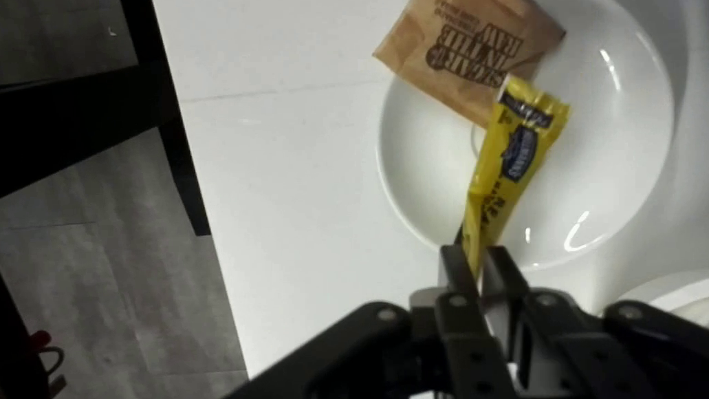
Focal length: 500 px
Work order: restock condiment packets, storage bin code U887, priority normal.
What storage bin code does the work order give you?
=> U887
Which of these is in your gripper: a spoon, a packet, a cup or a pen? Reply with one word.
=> Packet
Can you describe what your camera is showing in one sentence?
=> A black gripper holds a slim packet over a round dish that has another packet in it, on a table above a tiled floor.
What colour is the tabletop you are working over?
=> White
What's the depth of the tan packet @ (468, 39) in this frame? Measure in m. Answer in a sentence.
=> The estimated depth of the tan packet @ (468, 39) from the camera is 0.191 m.
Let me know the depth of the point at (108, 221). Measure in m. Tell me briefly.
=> The camera depth at the point at (108, 221) is 1.243 m.
